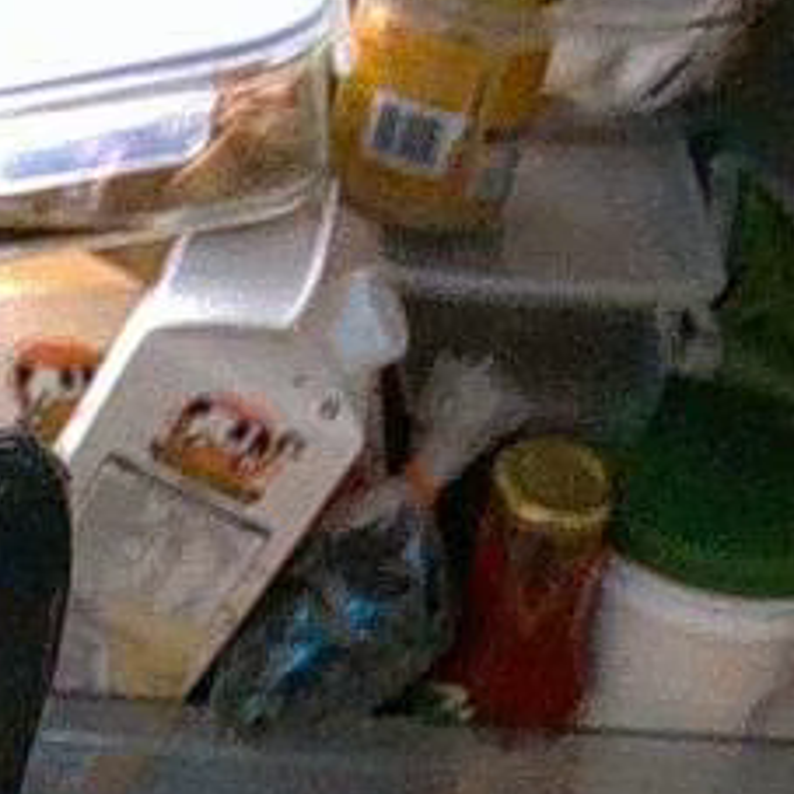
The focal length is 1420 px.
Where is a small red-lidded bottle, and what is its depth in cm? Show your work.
Position in the image: (533, 585)
Edges: (472, 573), (597, 591)
Span in the image = √((597 − 472)² + (591 − 573)²) = 126 px
Physical span ≈ 3.9 cm
Depth = focal length × physical span / span in the image = 1420 × 3.9 / 126 = 44.0 cm
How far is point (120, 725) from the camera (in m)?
0.453
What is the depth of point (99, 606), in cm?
43.2
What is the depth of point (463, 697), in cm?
45.9
